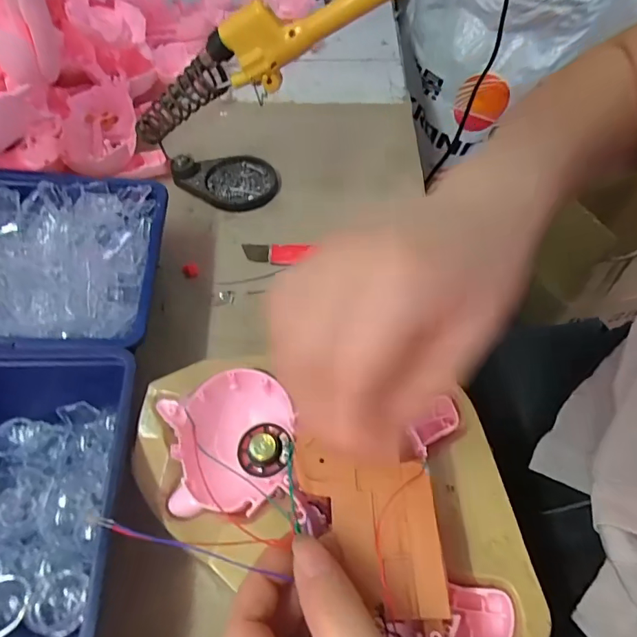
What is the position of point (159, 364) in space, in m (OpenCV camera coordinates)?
(-0.107, 0.031, 0.298)

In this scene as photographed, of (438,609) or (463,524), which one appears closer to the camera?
(438,609)

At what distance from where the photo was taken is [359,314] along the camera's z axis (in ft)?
0.45

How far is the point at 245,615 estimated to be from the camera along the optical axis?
149 mm

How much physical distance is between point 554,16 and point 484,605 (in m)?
0.69

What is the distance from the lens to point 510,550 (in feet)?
0.68

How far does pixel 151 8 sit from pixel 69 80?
0.14m

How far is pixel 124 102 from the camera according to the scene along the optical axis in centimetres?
43.4

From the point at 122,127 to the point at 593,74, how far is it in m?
0.40

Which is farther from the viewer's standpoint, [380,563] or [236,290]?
[236,290]

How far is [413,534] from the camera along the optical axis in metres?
0.18

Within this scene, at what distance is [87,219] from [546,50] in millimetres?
647

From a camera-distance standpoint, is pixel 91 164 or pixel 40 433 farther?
pixel 91 164

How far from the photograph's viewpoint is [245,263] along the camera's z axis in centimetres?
35.5

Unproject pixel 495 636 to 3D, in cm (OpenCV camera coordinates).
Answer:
(7.7, 13.9, 19.3)

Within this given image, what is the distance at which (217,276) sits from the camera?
0.35 m

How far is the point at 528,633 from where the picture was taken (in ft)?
0.62

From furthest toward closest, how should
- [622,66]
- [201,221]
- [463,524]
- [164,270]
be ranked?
[201,221] > [164,270] > [622,66] > [463,524]

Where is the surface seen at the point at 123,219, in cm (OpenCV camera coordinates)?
(-13.6, -6.9, 30.8)

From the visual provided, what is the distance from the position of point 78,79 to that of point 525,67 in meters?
0.58

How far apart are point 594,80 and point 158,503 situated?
351 mm

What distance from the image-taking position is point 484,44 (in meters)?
0.61

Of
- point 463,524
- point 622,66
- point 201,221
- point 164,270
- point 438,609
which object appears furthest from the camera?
point 201,221
